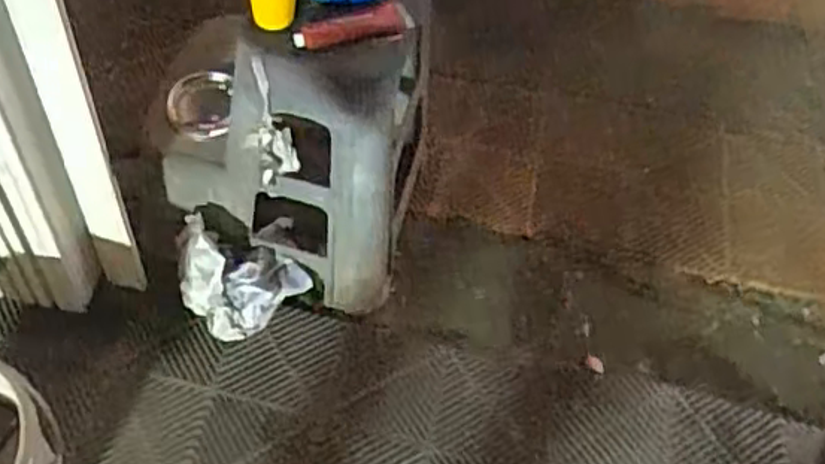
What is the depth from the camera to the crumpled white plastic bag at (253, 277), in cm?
159.2
